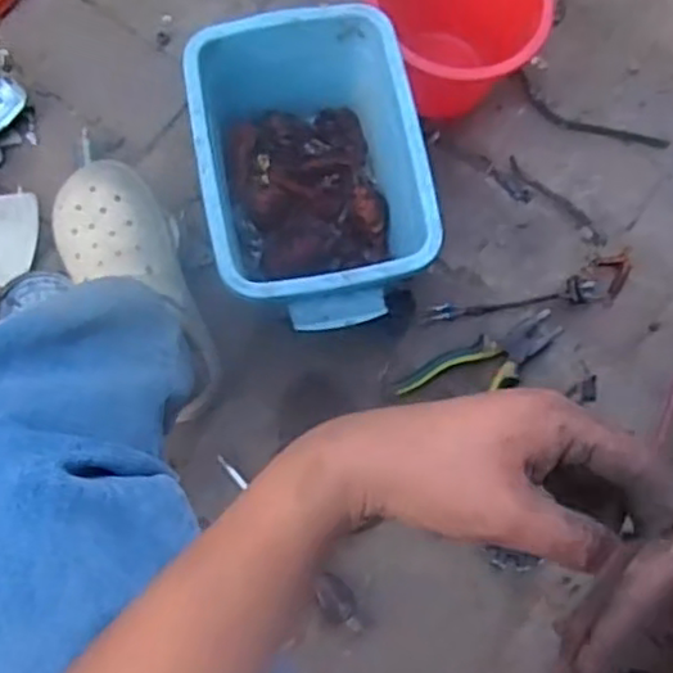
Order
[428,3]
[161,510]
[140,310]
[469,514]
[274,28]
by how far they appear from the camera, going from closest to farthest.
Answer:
[469,514], [161,510], [140,310], [274,28], [428,3]

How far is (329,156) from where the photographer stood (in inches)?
33.65

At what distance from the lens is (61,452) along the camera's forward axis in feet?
1.172

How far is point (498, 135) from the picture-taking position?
2.914 ft

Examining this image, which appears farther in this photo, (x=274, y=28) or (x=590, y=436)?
(x=274, y=28)

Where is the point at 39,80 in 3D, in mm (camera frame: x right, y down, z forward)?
(-328, -283, 882)

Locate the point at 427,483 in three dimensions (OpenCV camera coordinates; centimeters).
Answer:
(3.5, 5.7, 30.8)

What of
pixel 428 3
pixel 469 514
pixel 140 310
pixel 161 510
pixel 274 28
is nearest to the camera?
pixel 469 514

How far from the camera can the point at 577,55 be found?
2.990ft

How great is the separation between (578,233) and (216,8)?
47.9 cm

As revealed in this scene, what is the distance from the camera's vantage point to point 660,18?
93.2 cm

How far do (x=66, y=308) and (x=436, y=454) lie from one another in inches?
12.96

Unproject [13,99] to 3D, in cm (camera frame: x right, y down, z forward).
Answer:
(-34.2, -25.1, 84.4)

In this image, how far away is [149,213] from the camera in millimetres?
750

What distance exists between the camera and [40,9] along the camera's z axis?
2.962 ft

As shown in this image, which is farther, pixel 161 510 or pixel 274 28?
pixel 274 28

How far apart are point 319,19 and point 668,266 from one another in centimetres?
44.6

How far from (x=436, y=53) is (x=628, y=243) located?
11.35 inches

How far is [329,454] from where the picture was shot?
313 millimetres

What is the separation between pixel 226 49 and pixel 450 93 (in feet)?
0.844

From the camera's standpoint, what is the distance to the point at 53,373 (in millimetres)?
470

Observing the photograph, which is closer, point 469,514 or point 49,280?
point 469,514

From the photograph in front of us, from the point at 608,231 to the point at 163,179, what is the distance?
1.559 ft
